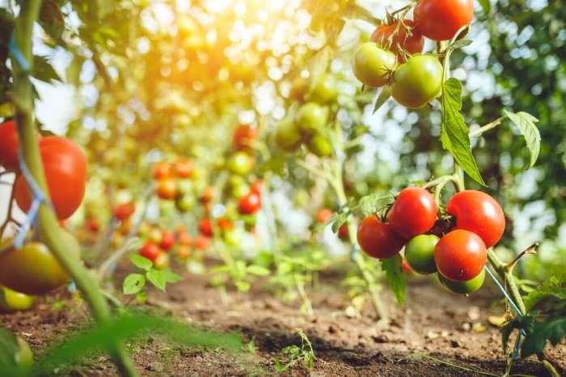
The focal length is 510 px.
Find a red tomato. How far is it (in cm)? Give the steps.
Position in the image: (58, 176)
Endpoints: (57, 216), (70, 141)
Size in the image = sqrt((70 - 57)^2 + (216 - 141)^2) = 76 px
Actual size: about 7.1 cm
Distance = focal length * actual size / size in the image = 510 * 7.1 / 76 = 47.6 cm
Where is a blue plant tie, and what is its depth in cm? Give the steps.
Position in the image: (34, 204)
Endpoints: (20, 150), (20, 247)
Size in the image = 247 - 150 = 97 px
Actual size: about 7.7 cm
Distance = focal length * actual size / size in the image = 510 * 7.7 / 97 = 40.5 cm
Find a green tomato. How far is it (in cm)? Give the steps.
Position in the image: (417, 81)
Endpoints: (399, 102), (437, 58)
Size in the image = sqrt((437 - 399)^2 + (102 - 58)^2) = 58 px
Actual size: about 6.2 cm
Distance = focal length * actual size / size in the image = 510 * 6.2 / 58 = 54.5 cm
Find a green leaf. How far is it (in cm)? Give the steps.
Position in the image: (457, 129)
Endpoints: (445, 81), (482, 185)
Size in the image = sqrt((482 - 445)^2 + (185 - 81)^2) = 110 px
Actual size: about 11.9 cm
Distance = focal length * actual size / size in the image = 510 * 11.9 / 110 = 55.2 cm
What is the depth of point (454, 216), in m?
0.563
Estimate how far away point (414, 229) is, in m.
0.552
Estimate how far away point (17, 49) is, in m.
0.415
